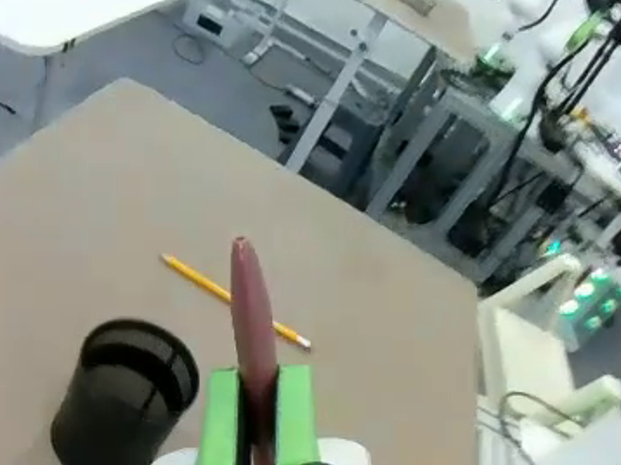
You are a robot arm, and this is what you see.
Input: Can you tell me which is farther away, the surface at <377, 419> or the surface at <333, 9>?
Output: the surface at <333, 9>
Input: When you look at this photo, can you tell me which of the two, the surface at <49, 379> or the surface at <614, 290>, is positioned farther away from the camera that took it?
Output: the surface at <614, 290>
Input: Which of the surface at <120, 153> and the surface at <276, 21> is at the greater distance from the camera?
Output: the surface at <276, 21>
